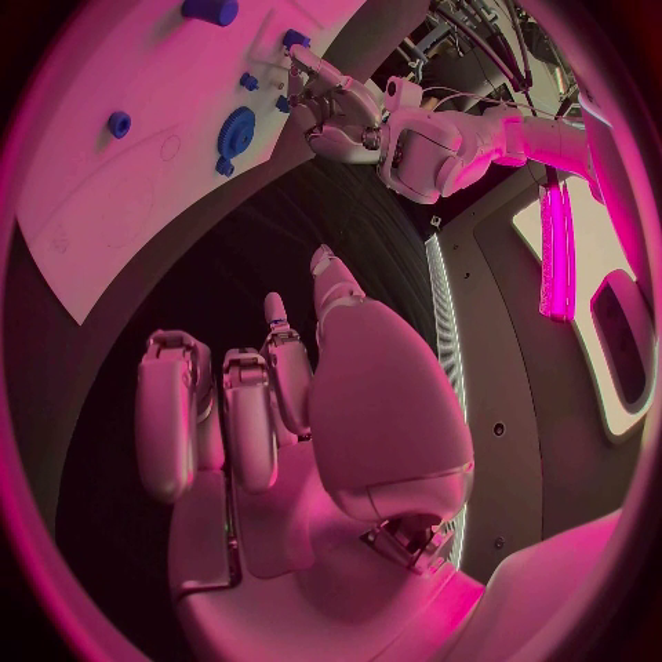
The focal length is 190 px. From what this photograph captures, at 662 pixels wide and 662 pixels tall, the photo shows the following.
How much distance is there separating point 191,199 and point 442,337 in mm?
1896

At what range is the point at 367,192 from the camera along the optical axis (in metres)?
1.673

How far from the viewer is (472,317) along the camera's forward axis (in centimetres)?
138.9

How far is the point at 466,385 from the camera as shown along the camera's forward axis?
118.5 centimetres

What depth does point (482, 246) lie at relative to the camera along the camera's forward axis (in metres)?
1.593

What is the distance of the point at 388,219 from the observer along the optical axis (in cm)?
177.6

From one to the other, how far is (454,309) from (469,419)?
90.6cm

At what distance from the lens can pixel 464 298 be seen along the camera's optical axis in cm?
154.5

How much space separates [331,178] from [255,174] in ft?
3.948

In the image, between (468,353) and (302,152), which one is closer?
(302,152)

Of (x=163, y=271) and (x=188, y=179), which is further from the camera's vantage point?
(x=163, y=271)

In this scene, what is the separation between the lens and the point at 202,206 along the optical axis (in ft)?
0.794

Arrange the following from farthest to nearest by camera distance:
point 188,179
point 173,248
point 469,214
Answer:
point 469,214
point 173,248
point 188,179

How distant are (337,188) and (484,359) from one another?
160.0 cm

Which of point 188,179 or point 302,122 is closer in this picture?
point 188,179

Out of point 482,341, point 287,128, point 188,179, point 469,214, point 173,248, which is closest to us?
point 188,179

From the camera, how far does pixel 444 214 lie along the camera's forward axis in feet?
7.016

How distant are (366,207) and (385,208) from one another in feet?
1.497

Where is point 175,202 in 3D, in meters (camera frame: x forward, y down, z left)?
(0.164, -0.127, 0.186)

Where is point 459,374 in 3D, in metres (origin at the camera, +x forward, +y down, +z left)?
(1.274, 0.286, -1.091)

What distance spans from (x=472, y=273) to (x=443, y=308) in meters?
0.456

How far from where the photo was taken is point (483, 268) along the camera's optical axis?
148.2 cm

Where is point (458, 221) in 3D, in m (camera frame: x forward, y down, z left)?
(2.047, -1.225, -1.851)
